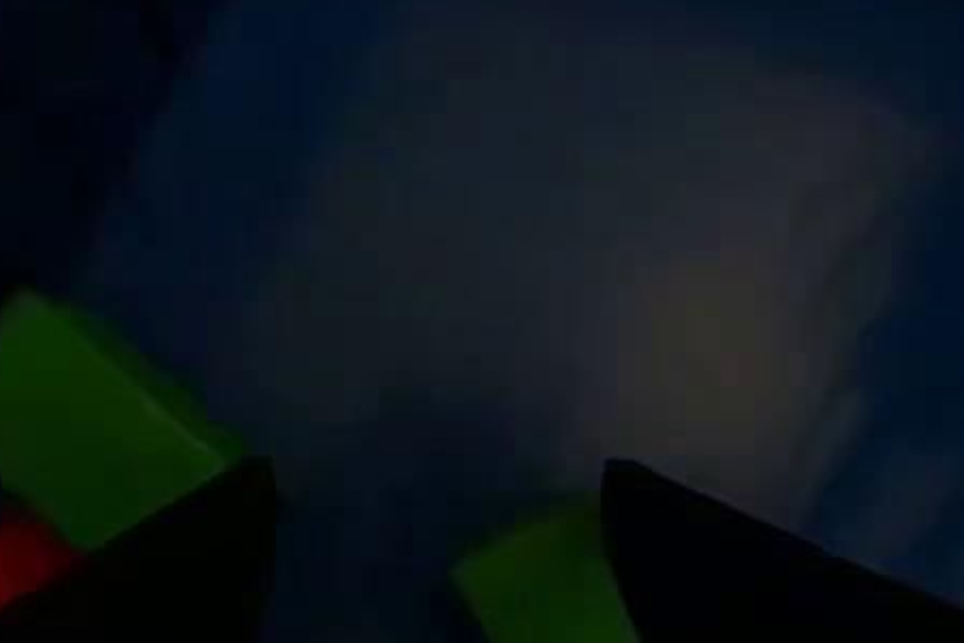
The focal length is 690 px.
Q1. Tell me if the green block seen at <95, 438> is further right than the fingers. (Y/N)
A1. N.

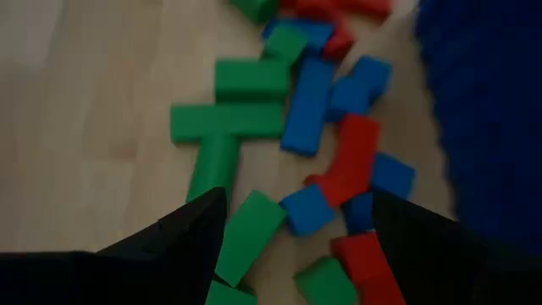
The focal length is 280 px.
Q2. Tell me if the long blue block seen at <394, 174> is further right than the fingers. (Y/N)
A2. Y.

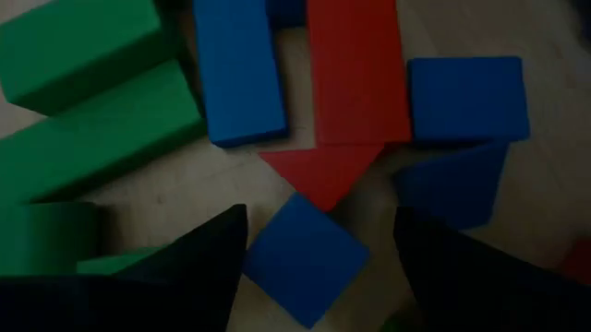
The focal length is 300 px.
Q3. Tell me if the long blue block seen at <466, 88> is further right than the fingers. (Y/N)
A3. Y.

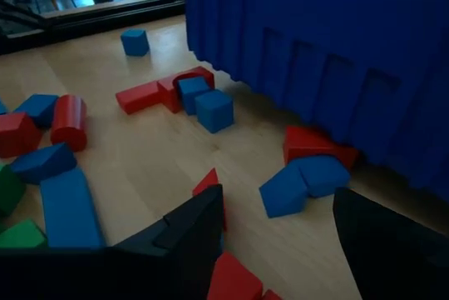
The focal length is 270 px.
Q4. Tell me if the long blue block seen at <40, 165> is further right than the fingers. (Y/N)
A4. N.

